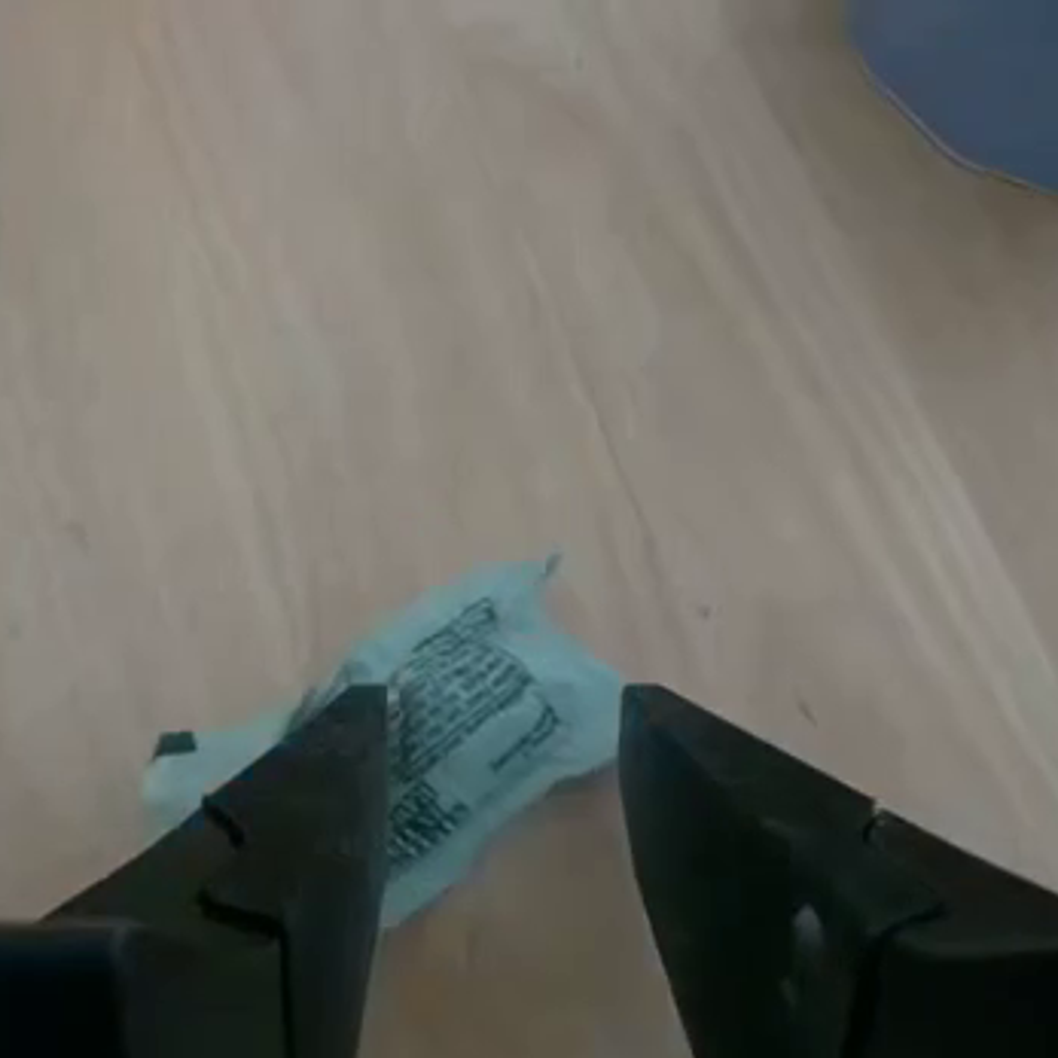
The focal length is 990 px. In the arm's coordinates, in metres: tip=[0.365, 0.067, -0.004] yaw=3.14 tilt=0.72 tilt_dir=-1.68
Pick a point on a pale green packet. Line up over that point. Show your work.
Pale green packet: at (461, 708)
Going straight down, the gripper lands at: (499, 725)
Offset right in the image ≈ -0.004 m
Offset up in the image ≈ 0.002 m
Image right, in the arm's axes = (cos(yaw), sin(yaw)) = (cos(3.14), sin(3.14)) = (-1.000, 0.002)
Image up, in the arm's axes = (-sin(yaw), cos(yaw)) = (-0.002, -1.000)
Move = offset right × image right + offset up × image up = -0.004 × (-1.000, 0.002) + 0.002 × (-0.002, -1.000) = (0.004, -0.002) m
New position = tip + move = (0.365, 0.067) + (0.004, -0.002) = (0.369, 0.065) m
Length of the move = √(0.004² + (-0.002)²) = 0.004 m
Lined up to begin with (within 0.02 m)? 0.004 < 0.02, so yes
